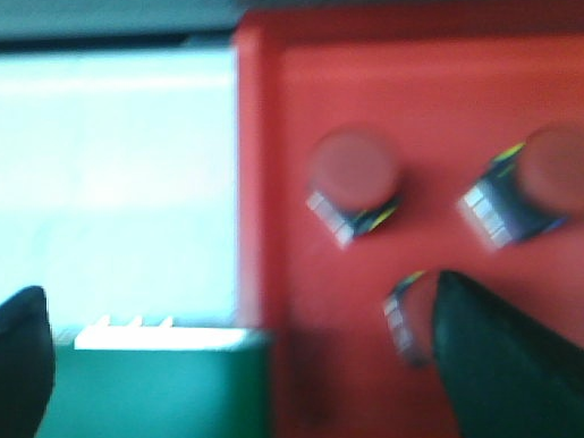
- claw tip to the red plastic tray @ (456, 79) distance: 24.1 centimeters.
